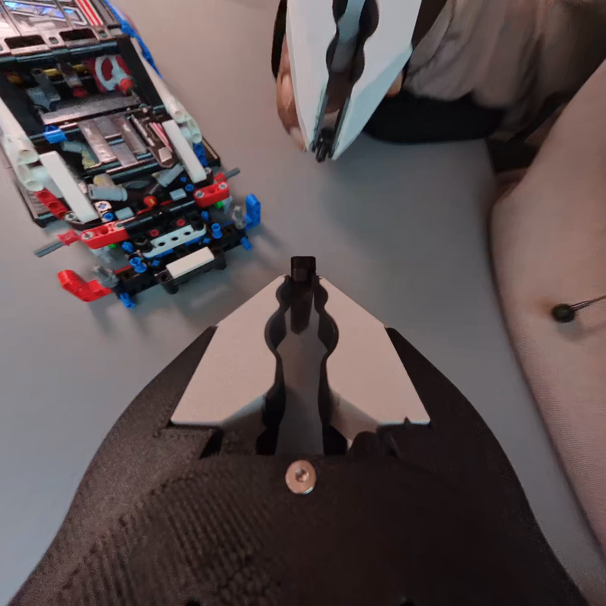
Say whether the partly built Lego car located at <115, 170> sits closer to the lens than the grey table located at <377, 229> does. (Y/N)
Y
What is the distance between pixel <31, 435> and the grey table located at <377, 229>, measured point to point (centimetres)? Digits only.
24.4
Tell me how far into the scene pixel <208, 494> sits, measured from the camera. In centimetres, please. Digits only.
4.8
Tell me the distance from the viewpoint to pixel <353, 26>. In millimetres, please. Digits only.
155
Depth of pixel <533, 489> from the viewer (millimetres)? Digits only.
152
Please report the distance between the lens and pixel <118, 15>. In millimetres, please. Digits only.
185
